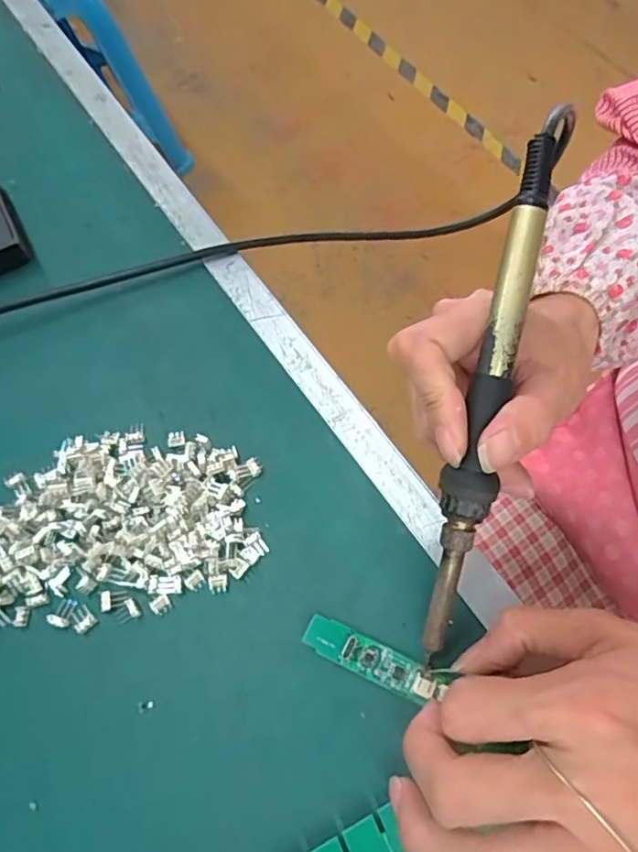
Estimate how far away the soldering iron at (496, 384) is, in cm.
21.4
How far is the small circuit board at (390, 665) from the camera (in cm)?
23.1
